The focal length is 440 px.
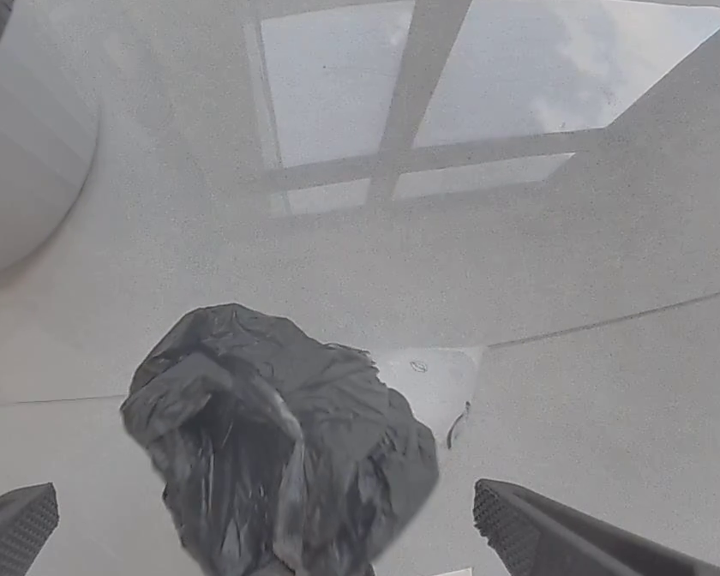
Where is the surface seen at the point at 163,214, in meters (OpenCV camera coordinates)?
(-0.113, -0.043, 0.238)

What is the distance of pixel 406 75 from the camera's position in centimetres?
26.5

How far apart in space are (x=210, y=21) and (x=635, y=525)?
422 mm

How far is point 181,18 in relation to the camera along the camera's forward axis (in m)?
0.259

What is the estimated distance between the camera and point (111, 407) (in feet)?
0.724

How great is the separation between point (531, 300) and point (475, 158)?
88mm

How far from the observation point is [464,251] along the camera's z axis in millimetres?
251

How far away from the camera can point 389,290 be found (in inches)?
9.59

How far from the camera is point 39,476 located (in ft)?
0.688

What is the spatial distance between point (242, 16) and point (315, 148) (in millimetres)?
115

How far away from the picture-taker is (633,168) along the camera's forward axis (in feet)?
0.884

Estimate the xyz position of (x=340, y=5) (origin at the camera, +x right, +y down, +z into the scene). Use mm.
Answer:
(-6, -191, 270)

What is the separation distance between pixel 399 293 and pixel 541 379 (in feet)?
0.307

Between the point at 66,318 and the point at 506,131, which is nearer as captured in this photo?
the point at 66,318

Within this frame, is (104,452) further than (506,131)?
No

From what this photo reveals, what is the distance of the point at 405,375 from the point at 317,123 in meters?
0.154

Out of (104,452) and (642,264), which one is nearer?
(104,452)

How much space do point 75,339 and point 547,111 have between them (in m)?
0.323

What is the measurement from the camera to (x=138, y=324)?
0.228m

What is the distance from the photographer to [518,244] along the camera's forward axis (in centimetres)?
25.4

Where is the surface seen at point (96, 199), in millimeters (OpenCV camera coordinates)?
(-159, -54, 235)
